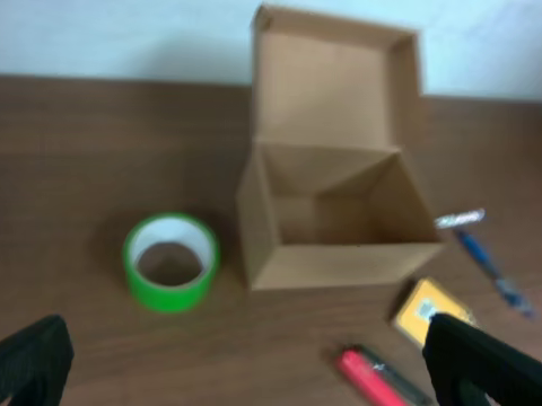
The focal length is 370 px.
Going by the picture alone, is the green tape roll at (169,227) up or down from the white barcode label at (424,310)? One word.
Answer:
up
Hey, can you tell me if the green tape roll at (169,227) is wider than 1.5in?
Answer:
yes
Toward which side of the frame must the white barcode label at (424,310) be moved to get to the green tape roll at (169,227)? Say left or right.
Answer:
left
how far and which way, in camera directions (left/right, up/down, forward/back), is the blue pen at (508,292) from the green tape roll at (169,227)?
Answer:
right 17in, then down 4in, then forward 4in
